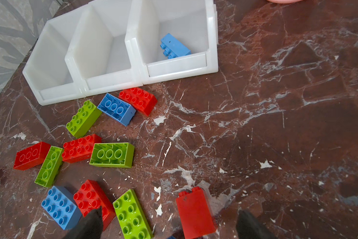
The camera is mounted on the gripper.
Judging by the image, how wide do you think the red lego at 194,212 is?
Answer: Approximately 3.2 centimeters.
